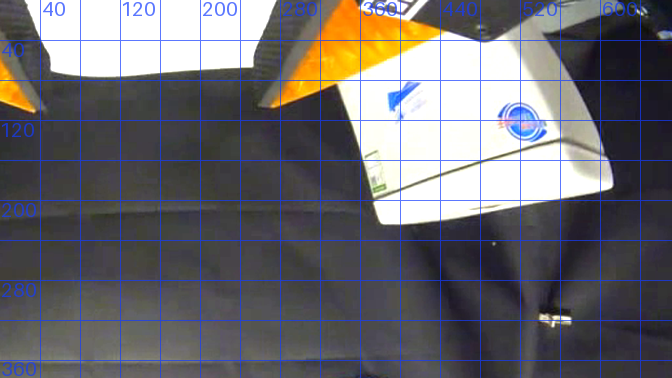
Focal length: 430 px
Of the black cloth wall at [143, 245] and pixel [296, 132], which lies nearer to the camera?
the black cloth wall at [143, 245]
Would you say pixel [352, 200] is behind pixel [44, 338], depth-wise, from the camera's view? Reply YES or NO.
YES
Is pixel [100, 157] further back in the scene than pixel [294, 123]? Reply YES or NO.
NO
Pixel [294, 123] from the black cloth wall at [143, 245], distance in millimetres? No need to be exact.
492 mm
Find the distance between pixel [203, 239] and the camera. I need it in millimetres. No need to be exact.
882 mm
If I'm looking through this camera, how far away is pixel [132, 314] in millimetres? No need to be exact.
778 mm
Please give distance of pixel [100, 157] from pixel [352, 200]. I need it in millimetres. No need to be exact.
593 mm
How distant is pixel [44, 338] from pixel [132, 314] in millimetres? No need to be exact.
211 mm
